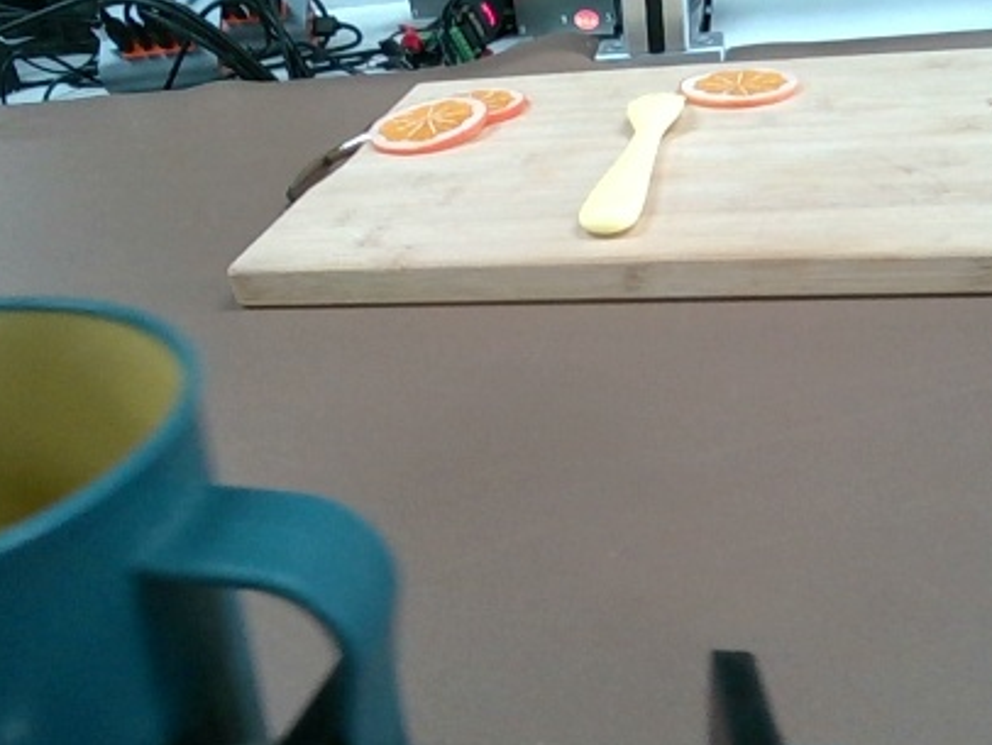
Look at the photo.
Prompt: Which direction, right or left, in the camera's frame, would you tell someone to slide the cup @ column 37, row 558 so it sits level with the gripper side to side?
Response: right

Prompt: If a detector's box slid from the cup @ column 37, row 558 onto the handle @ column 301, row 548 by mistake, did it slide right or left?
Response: right

